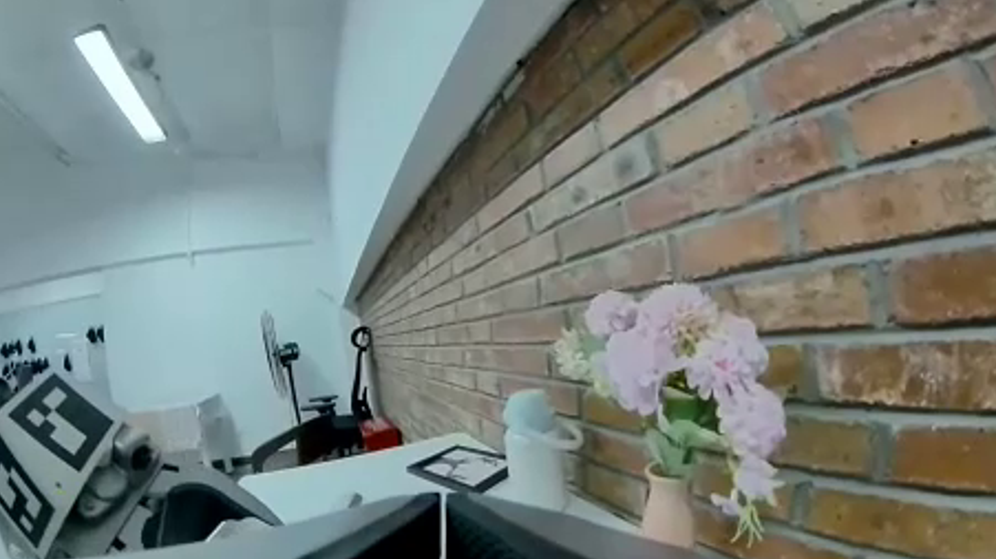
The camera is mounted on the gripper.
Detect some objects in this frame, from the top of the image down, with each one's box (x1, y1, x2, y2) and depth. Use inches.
1. purple flower bouquet: [552, 285, 786, 541]; 7.1 in
2. black standing fan: [261, 312, 303, 424]; 110.3 in
3. black office chair: [252, 327, 371, 473]; 77.4 in
4. white bottle: [504, 389, 583, 513]; 17.0 in
5. pink flower vase: [640, 464, 696, 550]; 10.0 in
6. black office chair: [141, 482, 267, 548]; 7.0 in

